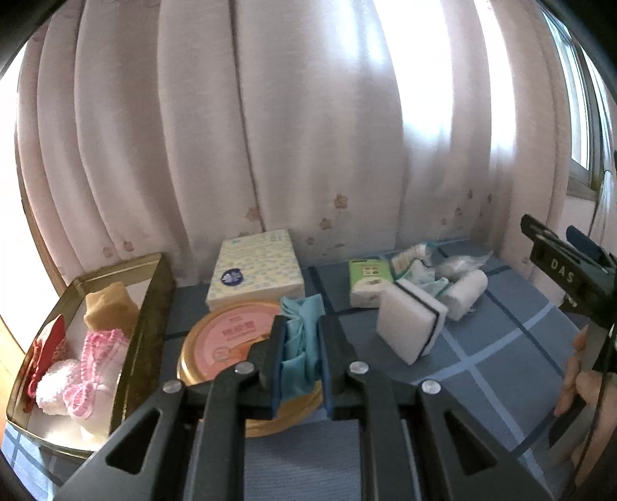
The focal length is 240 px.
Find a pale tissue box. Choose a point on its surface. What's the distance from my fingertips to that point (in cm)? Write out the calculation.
Where the fingertips would meet: pixel (301, 324), depth ≈ 13.1 cm
Pale tissue box: pixel (260, 268), depth ≈ 22.8 cm
Forward = object depth - fingertip depth = 22.8 - 13.1 = 9.7 cm
Right of the fingertips ≈ -4.1 cm
Down from the fingertips ≈ -2.9 cm
Straight-line distance = √(forward² + right² + down²) = √(9.7² + (-4.1)² + (-2.9)²) = 10.9 cm
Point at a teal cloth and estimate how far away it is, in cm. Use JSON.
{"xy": [300, 374], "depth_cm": 9.0}
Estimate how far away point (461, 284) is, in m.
0.21
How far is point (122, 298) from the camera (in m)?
0.18
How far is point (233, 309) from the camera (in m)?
0.18
